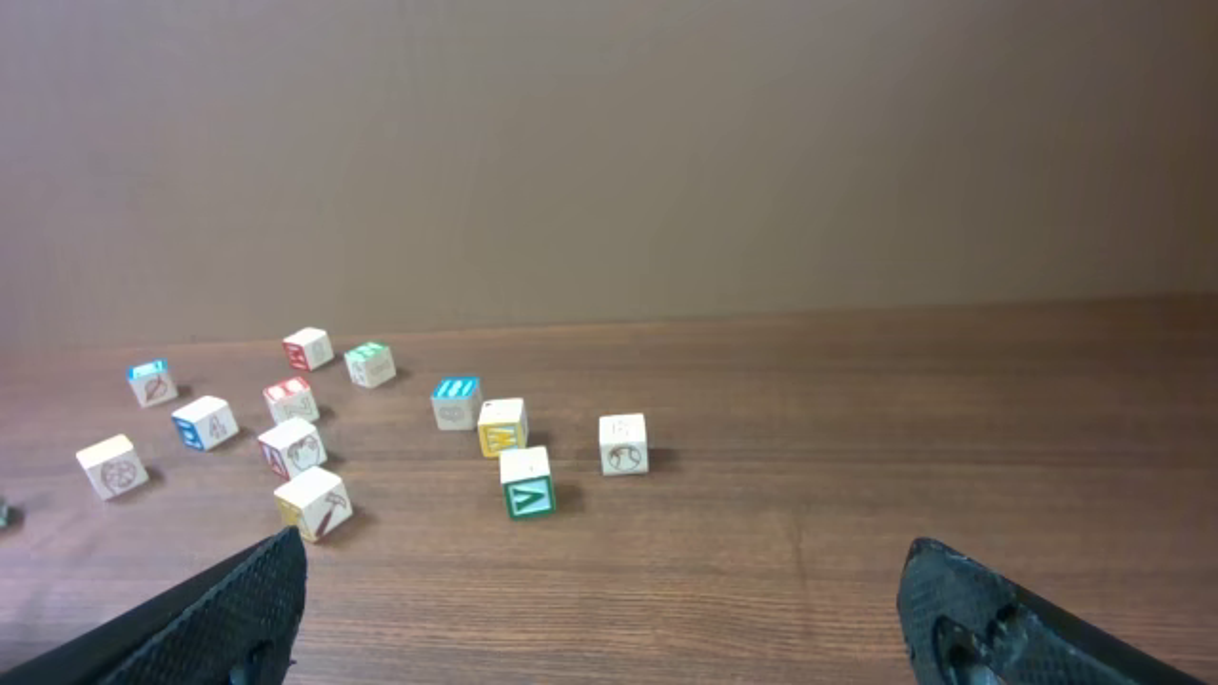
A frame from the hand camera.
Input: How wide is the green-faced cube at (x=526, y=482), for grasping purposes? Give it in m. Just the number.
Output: 0.028
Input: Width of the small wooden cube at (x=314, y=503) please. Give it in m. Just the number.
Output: 0.041
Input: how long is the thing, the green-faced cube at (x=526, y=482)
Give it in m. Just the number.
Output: 0.040
